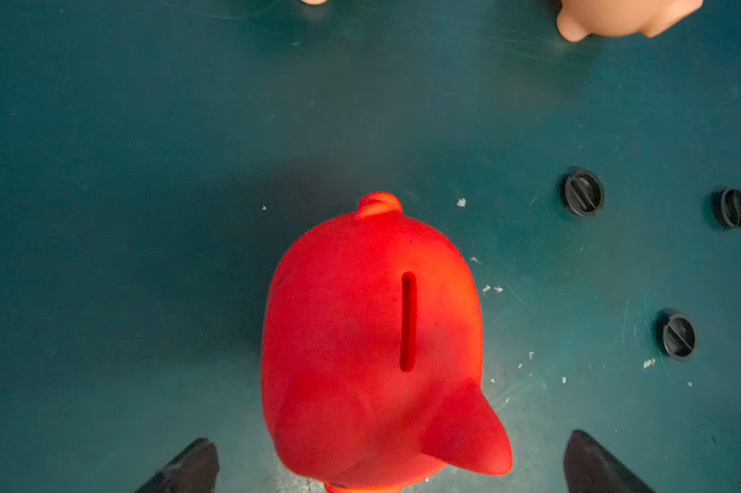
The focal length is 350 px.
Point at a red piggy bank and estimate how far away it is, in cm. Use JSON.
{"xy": [377, 407], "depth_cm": 11.4}
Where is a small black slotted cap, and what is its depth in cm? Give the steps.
Position in the image: (583, 195)
Edge pixels: (566, 176), (599, 210)
Span in pixels = √((599 − 566)² + (210 − 176)²) = 47 px
Actual span ≈ 3.6 cm
Depth = focal length × actual span ÷ span in pixels = 350 × 3.6 ÷ 47 = 26.8 cm
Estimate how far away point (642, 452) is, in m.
0.252
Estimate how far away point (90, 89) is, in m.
0.195
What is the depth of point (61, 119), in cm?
19.0
